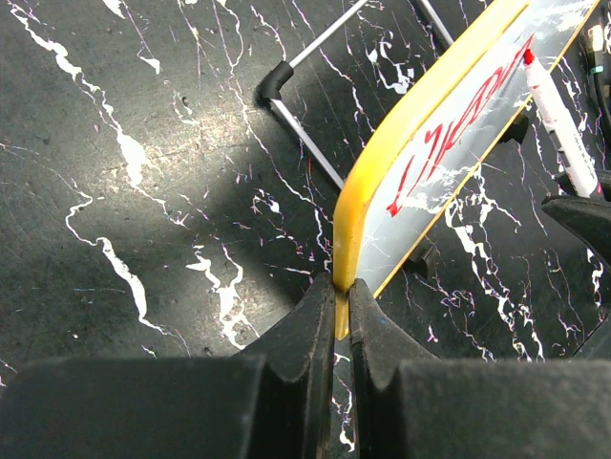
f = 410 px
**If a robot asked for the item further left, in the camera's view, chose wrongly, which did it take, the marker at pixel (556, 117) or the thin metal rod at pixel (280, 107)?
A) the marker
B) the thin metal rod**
A

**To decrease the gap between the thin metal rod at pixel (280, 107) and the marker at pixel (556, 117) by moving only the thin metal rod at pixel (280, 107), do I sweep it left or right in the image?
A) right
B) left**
A

